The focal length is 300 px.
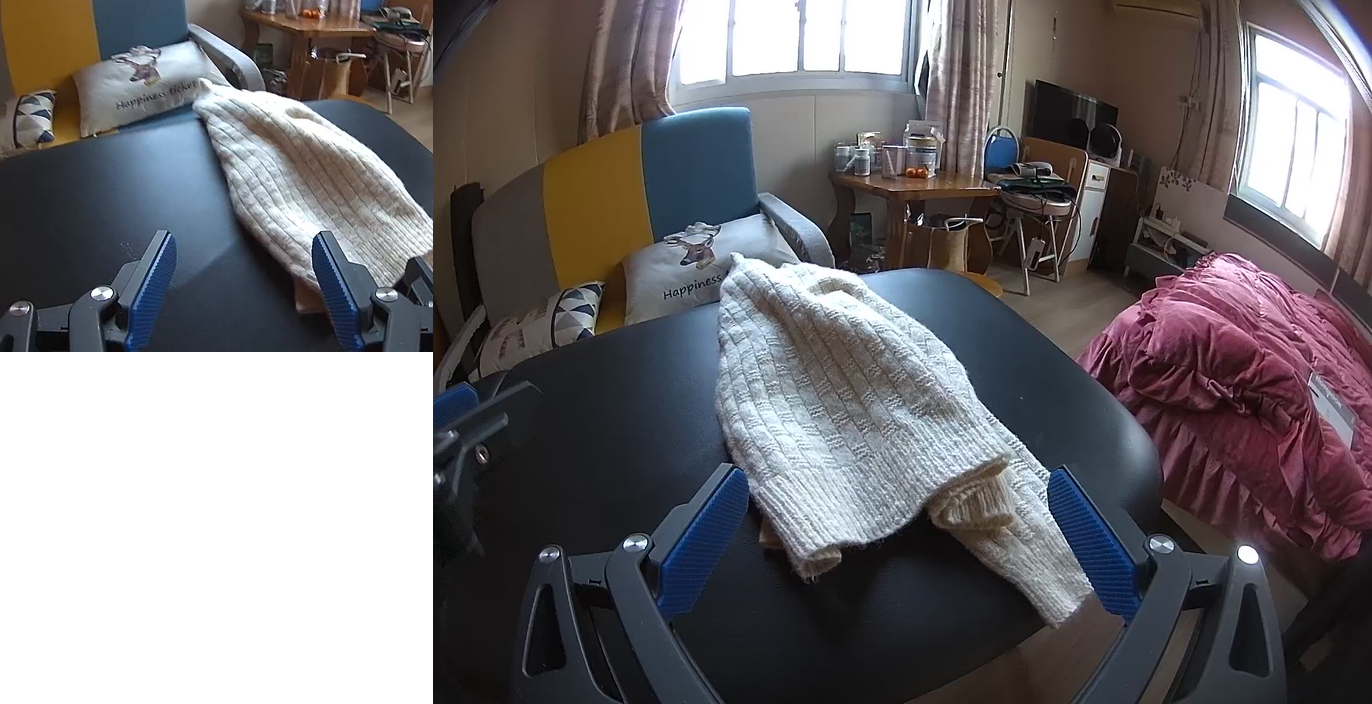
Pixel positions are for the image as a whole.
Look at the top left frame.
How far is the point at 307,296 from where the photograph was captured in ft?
0.959

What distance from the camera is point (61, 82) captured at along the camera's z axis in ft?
3.268

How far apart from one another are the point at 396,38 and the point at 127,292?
1.761 metres

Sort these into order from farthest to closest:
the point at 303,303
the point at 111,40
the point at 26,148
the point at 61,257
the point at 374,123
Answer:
the point at 111,40 → the point at 26,148 → the point at 374,123 → the point at 61,257 → the point at 303,303

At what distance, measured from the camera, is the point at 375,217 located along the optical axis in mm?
343

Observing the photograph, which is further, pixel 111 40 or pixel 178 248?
pixel 111 40

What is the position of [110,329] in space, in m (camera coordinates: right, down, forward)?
(-0.030, 0.043, 0.071)

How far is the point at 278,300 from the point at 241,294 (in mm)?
41

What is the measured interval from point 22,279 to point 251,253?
30.6cm

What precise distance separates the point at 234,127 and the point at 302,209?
20.0 cm

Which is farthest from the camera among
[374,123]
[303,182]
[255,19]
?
[255,19]

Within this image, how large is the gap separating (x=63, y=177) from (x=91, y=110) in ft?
1.644

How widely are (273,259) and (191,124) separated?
12.66 inches

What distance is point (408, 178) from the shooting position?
43.4 centimetres

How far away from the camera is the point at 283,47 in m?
1.476

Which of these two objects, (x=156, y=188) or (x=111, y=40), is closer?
(x=156, y=188)

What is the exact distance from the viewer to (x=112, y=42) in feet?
3.251

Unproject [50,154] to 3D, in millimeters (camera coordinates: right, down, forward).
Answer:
(-331, -36, 520)

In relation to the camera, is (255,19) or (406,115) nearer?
(255,19)

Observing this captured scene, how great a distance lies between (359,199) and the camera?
359mm

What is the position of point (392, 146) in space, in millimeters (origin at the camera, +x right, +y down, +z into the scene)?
(345, -53, 506)

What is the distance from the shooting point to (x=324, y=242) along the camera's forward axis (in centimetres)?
10.5

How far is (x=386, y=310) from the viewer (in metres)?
0.067
